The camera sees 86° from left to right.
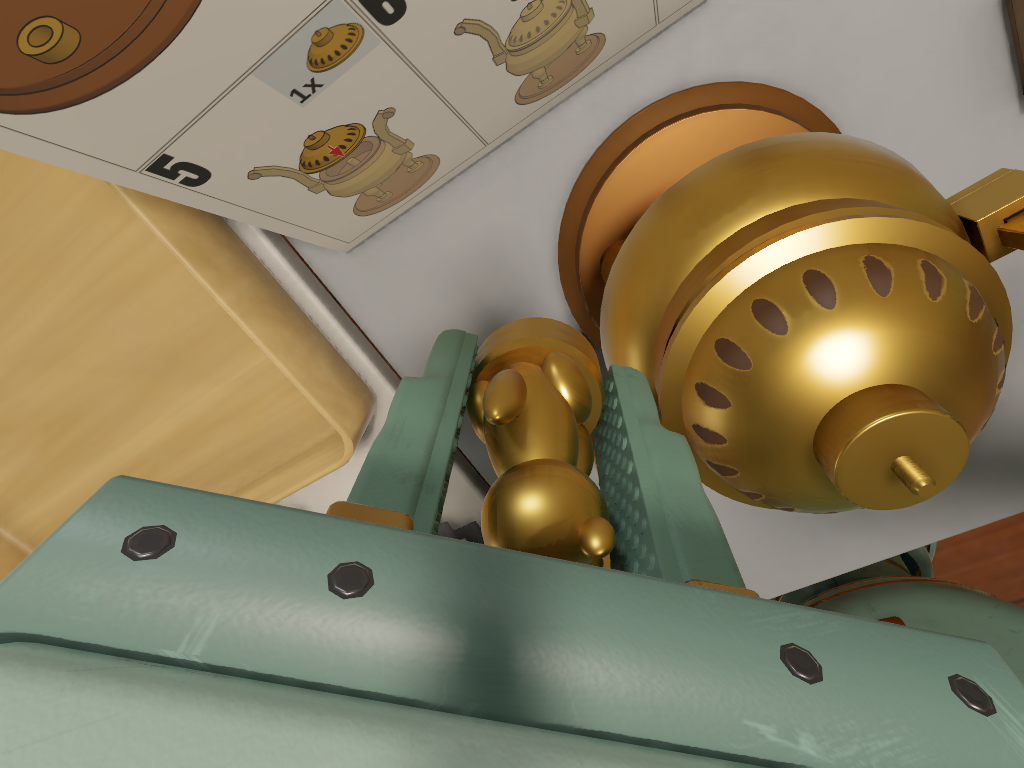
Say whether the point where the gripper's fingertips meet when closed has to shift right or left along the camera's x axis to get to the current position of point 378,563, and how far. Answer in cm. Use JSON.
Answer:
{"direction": "left", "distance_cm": 2.2}

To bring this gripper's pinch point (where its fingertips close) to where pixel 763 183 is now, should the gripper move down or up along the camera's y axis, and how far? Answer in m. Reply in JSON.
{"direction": "up", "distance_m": 0.067}

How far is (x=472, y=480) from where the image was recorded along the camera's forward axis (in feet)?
1.409

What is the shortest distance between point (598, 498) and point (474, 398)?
0.041 metres

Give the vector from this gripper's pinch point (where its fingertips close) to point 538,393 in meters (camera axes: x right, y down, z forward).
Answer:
(-0.001, 0.003, -0.031)

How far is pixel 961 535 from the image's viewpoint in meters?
1.426

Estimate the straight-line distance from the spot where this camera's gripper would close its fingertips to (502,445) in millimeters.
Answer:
40

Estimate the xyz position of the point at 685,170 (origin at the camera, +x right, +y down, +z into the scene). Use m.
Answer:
(0.093, -0.114, 0.292)

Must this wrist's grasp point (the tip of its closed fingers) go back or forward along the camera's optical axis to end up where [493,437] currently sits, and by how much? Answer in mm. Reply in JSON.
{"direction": "back", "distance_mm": 33}

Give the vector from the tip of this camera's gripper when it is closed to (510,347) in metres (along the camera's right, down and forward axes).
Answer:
(-0.007, -0.008, -0.018)

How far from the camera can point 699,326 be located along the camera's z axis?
0.177m

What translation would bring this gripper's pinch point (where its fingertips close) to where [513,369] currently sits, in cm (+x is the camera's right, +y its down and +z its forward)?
(-0.7, -0.2, -2.4)

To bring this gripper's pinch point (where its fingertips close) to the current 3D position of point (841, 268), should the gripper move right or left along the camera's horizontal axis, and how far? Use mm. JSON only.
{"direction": "right", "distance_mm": 87}

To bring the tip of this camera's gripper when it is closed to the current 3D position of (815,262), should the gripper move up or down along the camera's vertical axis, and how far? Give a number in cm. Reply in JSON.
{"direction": "up", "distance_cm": 3.4}

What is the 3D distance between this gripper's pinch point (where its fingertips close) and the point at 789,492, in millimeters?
94

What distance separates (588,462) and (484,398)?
0.103 feet

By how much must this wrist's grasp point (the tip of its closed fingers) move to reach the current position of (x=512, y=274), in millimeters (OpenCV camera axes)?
(-7, -68, 190)

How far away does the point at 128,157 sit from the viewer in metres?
0.194

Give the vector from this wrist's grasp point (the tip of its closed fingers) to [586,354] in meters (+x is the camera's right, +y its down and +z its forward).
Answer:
(0.012, -0.006, -0.014)

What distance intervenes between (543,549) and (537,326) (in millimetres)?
61
